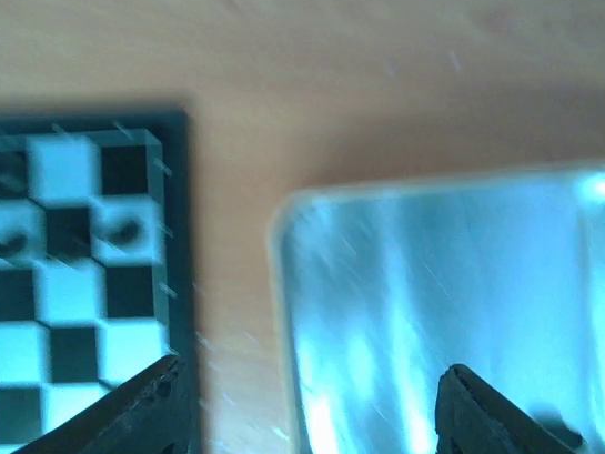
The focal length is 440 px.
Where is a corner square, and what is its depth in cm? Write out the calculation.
Pixel: (123, 164)
Edges: (123, 147), (125, 193)
Size in pixels = sqrt((125 - 123)^2 + (193 - 147)^2) = 46 px
True size ≈ 2.4 cm
Depth = focal length * true size / size in pixels = 440 * 2.4 / 46 = 23.0 cm
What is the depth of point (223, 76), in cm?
23.5
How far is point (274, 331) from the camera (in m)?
0.236
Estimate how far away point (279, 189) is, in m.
0.234
